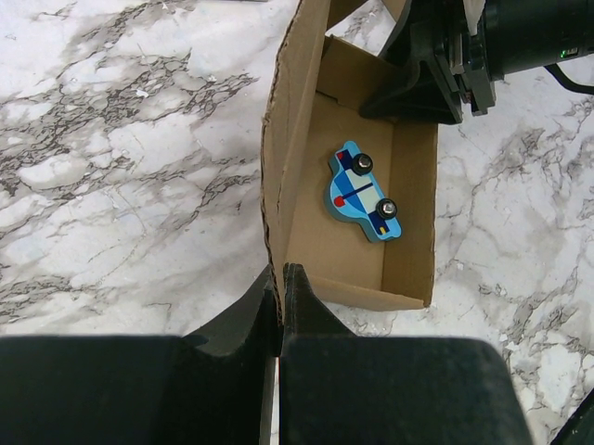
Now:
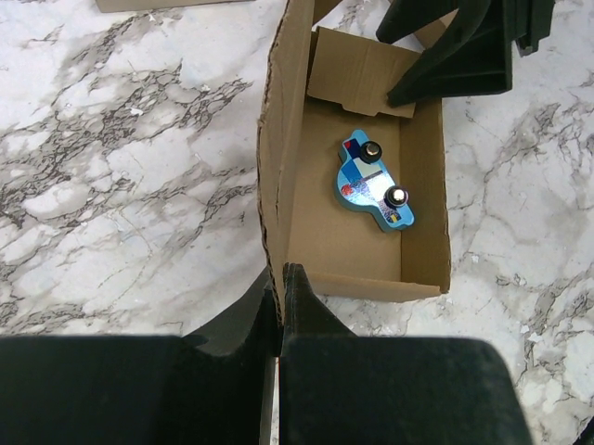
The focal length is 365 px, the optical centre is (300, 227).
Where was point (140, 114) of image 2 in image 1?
[145, 96]
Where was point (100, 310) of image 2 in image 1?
[88, 285]
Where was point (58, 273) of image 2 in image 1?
[48, 244]
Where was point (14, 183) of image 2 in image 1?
[10, 150]
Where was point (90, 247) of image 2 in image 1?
[83, 221]
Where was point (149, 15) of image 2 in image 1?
[163, 3]
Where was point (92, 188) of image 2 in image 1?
[90, 163]
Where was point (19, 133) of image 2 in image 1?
[21, 101]
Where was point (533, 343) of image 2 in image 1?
[510, 351]
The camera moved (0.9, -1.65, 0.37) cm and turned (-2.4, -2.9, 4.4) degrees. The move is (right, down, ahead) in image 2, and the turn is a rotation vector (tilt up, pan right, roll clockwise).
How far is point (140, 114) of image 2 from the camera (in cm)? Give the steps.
Match in image 1: (145, 96)
Lens distortion: small
Without the rotation = (145, 96) rotated by (2.4, 2.9, -4.4) degrees = (154, 93)
Shift in y = 93 - 114 = -21 px
Pixels from centre = 93 - 227 = -134 px
Depth = (focal length * move down - pixels from centre * move ahead) / shift = (365 * (-1.65) - (-134) * 0.37) / (-21) = (-602.25 - (-49.58)) / (-21) = -552.67 / (-21) = 26.3 cm
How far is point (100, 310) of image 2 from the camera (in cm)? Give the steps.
Match in image 1: (88, 285)
Lens distortion: small
Without the rotation = (88, 285) rotated by (2.4, 2.9, -4.4) degrees = (118, 283)
Shift in y = 283 - 310 = -27 px
Pixels from centre = 283 - 227 = 56 px
Depth = (focal length * move down - pixels from centre * move ahead) / shift = (365 * (-1.65) - 56 * 0.37) / (-27) = (-602.25 - 20.72) / (-27) = -622.97 / (-27) = 23.1 cm
